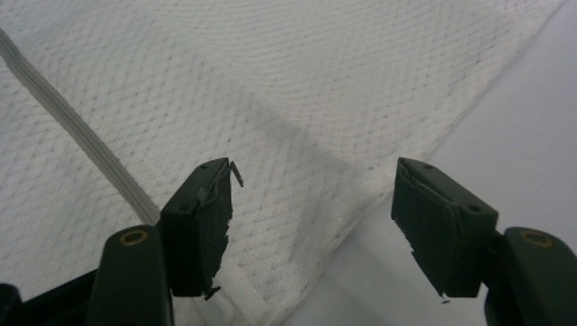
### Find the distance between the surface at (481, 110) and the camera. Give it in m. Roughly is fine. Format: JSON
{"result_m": 0.17}

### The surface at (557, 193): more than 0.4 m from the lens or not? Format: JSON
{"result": false}

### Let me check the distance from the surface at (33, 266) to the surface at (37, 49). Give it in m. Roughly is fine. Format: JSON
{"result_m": 0.13}

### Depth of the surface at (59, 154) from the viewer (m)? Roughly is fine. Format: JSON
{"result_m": 0.15}

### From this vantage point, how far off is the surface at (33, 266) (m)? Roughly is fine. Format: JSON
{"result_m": 0.13}

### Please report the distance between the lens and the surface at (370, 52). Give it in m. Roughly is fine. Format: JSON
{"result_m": 0.19}

